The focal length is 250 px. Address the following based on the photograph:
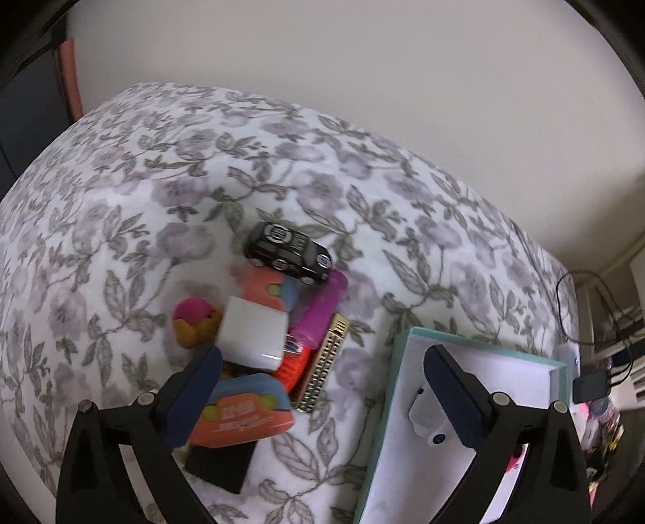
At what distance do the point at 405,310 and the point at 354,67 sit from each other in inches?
15.00

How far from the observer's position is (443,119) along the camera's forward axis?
0.30 meters

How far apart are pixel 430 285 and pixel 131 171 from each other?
0.41 m

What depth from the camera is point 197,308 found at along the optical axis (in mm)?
159

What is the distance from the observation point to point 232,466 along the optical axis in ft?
0.39

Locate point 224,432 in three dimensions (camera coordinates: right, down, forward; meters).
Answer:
(-0.056, 0.090, 0.115)

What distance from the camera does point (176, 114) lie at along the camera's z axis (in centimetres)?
32.2

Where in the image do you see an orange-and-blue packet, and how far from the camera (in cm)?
(242, 411), 12.5 cm

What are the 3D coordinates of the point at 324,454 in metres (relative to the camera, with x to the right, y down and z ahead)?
(0.003, 0.138, 0.157)

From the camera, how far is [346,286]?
22.1 centimetres

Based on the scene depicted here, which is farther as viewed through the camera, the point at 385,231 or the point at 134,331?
the point at 385,231

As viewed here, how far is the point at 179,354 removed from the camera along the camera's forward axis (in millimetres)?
170

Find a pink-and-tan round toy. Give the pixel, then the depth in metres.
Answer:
(194, 323), 0.153 metres

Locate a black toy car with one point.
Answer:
[290, 252]

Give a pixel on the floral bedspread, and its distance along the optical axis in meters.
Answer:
(161,181), 0.240 meters

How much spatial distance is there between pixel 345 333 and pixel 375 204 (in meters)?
0.17

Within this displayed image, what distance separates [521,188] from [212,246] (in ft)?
1.60

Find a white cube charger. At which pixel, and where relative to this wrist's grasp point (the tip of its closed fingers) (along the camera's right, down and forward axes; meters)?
(254, 335), offset (-0.041, 0.001, 0.017)

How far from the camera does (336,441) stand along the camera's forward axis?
0.16 metres

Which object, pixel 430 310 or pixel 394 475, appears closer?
pixel 394 475

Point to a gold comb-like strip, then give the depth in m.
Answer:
(324, 369), 0.172 m

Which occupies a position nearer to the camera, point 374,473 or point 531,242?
point 374,473

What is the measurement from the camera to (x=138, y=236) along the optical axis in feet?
0.68
